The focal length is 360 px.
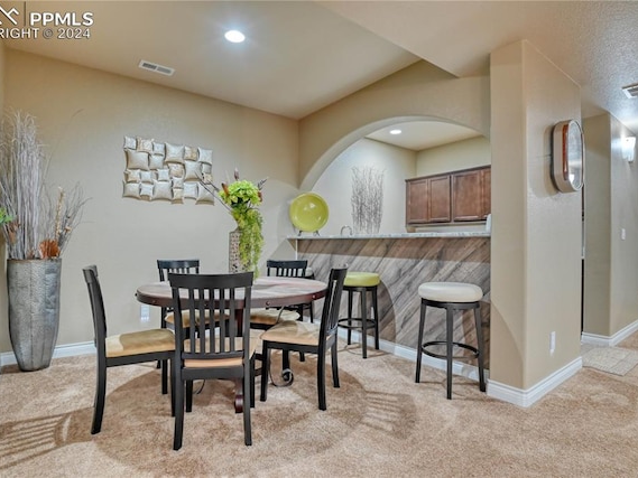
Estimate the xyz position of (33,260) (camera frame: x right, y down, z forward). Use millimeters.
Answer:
(-2235, 167, 2738)

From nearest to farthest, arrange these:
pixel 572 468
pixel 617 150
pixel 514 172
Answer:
pixel 572 468 < pixel 514 172 < pixel 617 150

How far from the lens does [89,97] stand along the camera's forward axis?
3334 mm

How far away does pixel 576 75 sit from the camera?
281 centimetres

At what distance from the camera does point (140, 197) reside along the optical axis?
3582mm

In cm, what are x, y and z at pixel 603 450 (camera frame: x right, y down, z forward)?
(141, 105, 180)

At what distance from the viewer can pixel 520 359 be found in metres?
2.31

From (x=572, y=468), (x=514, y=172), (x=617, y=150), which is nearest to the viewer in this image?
(x=572, y=468)

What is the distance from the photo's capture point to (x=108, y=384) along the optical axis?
2531 mm

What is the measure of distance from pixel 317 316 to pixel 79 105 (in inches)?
129

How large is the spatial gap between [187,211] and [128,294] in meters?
1.05

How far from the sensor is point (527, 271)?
2.32m

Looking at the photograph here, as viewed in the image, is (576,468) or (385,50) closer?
(576,468)

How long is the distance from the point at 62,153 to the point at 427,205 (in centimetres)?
506

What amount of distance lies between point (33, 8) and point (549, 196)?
155 inches

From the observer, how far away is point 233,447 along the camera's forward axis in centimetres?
175

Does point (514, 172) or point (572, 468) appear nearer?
point (572, 468)

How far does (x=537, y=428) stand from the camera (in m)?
2.00

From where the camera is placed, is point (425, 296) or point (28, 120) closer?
point (425, 296)

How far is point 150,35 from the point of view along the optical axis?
9.25 ft

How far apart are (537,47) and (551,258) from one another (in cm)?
144

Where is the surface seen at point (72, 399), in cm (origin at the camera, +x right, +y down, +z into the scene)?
(-161, 105, 229)

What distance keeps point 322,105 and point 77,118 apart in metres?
2.55
